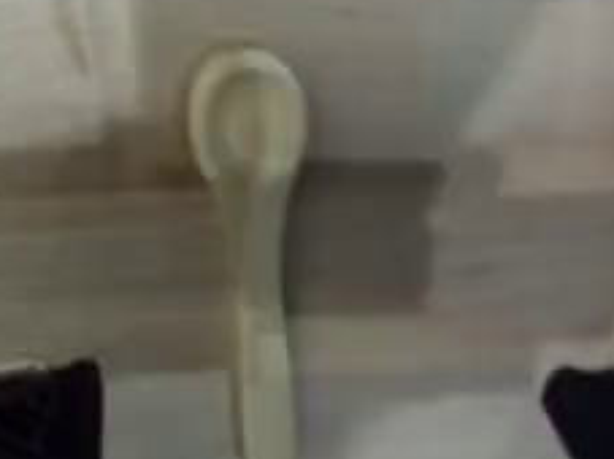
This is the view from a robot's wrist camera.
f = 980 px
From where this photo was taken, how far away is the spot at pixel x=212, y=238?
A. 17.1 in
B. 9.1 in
B.
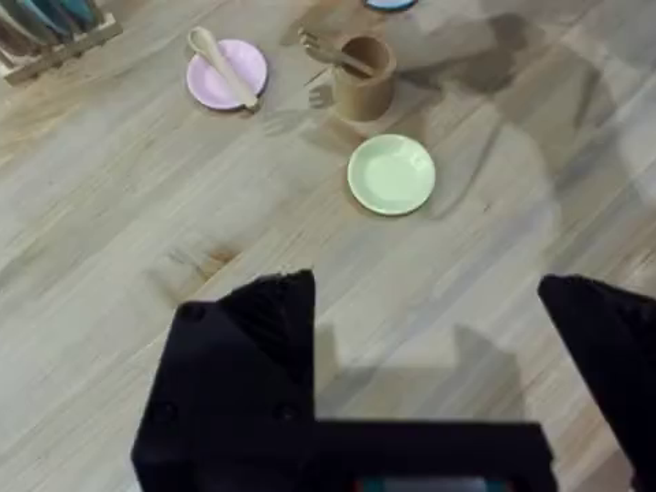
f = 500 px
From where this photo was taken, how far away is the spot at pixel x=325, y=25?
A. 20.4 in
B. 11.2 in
A.
